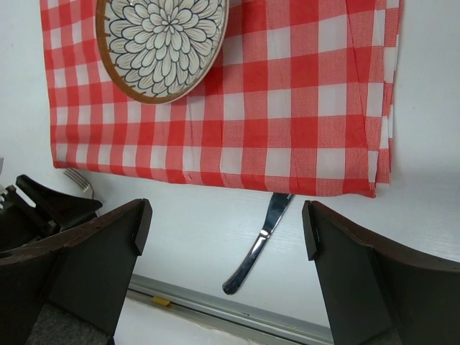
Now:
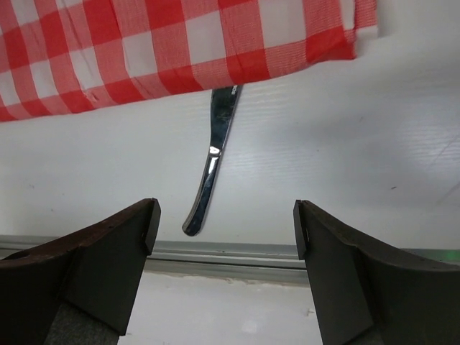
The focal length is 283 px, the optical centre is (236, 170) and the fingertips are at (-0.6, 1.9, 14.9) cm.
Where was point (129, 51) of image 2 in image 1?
[224, 156]
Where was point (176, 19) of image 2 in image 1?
[262, 145]
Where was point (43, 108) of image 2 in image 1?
[149, 174]
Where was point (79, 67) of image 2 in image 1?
[186, 156]
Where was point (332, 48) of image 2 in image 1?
[360, 189]
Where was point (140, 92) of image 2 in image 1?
[223, 182]
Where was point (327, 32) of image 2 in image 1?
[358, 180]
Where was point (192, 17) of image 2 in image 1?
[273, 147]
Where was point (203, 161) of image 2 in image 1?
[254, 239]
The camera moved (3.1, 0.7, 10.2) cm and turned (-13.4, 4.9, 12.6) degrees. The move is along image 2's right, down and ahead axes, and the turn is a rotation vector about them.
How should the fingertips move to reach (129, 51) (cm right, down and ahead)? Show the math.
Same point in image 1: (224, 156)
Lens distortion: small
Corrected for the turn = (224, 156) rotated by (13.4, -4.9, -12.6) degrees = (188, 94)
Shift in x = 188 − 129 = 59 px
Pixels from centre = 188 − 236 = -48 px
Depth = (focal length × move right − pixels from centre × move ahead) / shift = (283 × 3.1 − (-48) × 10.2) / 59 = (877.3 − (-489.6)) / 59 = 1366.9 / 59 = 23.2 cm
Right of the camera ≈ -8.9 cm
Down from the camera ≈ -9.9 cm
From the fingertips = (right, down, depth) − fingertips = (-8.9, -9.9, 23.2) − (-0.6, 1.9, 14.9) = (-8.3, -11.8, 8.3) cm
If I closed now, would that point be between the fingertips? no
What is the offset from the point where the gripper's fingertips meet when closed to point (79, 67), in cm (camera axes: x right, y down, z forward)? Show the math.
Same point in image 1: (186, 156)
Lens distortion: small
Corrected for the turn = (186, 156) rotated by (13.4, -4.9, -12.6) degrees = (149, 102)
Shift in x = 149 − 79 = 70 px
Pixels from centre = 149 − 236 = -87 px
Depth = (focal length × move right − pixels from centre × move ahead) / shift = (283 × 3.1 − (-87) × 10.2) / 70 = (877.3 − (-887.4)) / 70 = 1764.7 / 70 = 25.2 cm
Right of the camera ≈ -14.2 cm
Down from the camera ≈ -9.3 cm
From the fingertips = (right, down, depth) − fingertips = (-14.2, -9.3, 25.2) − (-0.6, 1.9, 14.9) = (-13.6, -11.2, 10.3) cm
If I closed now, would that point be between the fingertips? no
